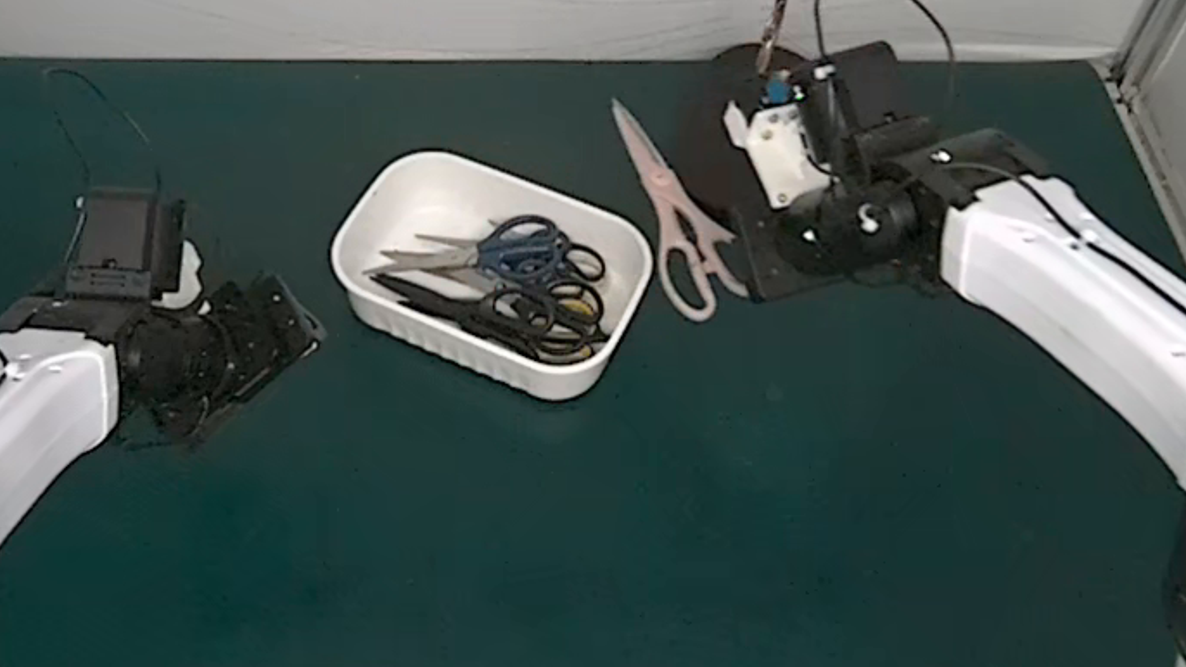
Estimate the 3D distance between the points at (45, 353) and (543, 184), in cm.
52.8
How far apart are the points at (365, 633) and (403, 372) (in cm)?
20.4
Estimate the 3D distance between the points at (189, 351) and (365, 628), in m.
0.258
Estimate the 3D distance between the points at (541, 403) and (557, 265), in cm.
12.0
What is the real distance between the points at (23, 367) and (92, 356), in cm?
3.6
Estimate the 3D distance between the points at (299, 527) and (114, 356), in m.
0.282
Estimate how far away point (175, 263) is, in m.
0.787
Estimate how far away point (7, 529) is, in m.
0.561
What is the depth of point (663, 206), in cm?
95.1
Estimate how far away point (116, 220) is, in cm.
74.9
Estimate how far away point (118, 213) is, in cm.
74.9
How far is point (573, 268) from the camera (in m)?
1.066
